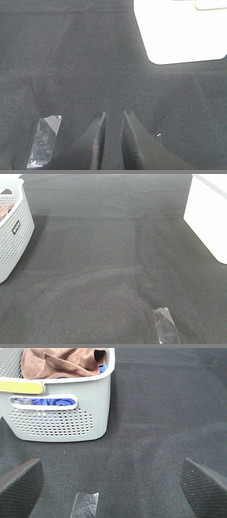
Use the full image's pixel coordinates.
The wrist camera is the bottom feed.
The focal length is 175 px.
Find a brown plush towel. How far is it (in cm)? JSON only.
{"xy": [60, 364], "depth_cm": 43.9}
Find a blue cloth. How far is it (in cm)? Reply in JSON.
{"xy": [53, 402], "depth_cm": 32.8}
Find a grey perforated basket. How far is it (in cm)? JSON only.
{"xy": [60, 424], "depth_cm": 37.5}
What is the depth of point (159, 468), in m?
0.394
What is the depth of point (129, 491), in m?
0.359
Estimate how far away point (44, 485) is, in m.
0.364
